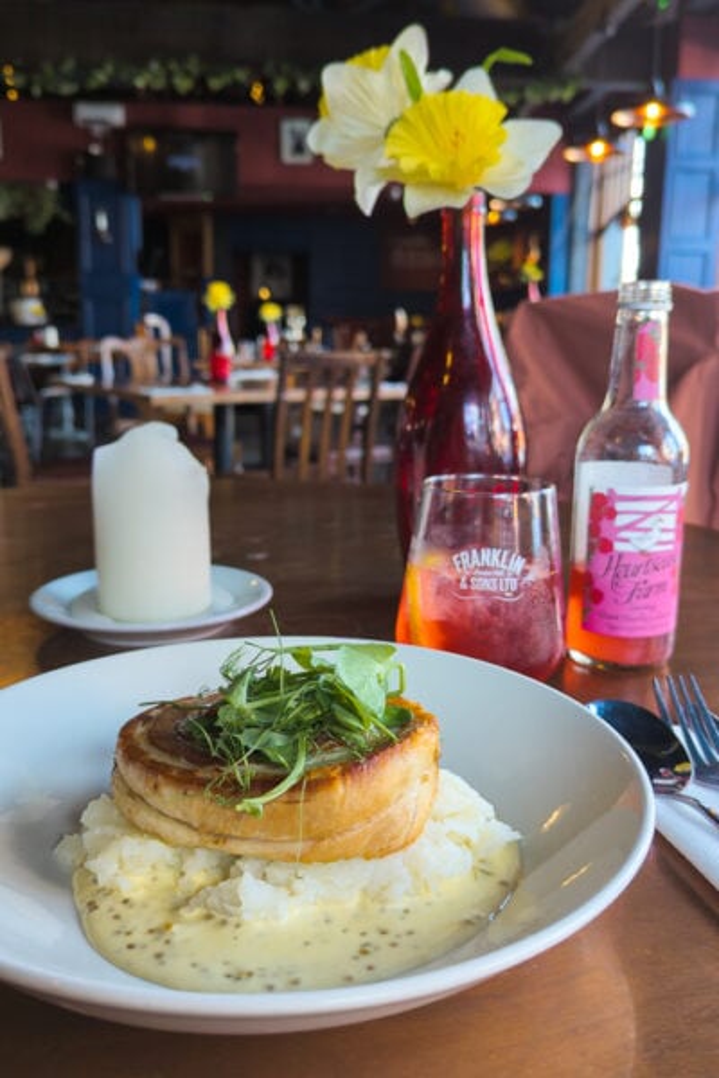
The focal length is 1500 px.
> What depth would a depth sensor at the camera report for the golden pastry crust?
About 54.8 centimeters
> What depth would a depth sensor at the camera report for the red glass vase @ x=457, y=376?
About 90.0 centimeters
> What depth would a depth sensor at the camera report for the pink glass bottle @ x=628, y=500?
About 77.7 centimeters
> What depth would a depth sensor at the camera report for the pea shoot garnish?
About 58.1 centimeters
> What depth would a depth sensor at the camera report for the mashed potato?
About 54.1 centimeters
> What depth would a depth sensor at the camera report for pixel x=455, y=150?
About 83.1 centimeters
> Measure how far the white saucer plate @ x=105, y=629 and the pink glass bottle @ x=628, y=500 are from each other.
About 28.7 centimeters
